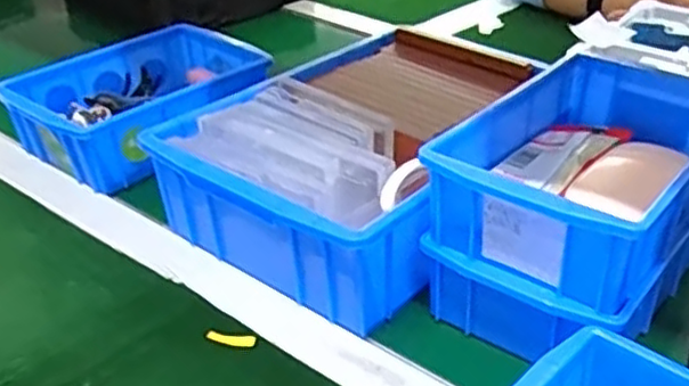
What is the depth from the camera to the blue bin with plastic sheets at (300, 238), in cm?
55.9
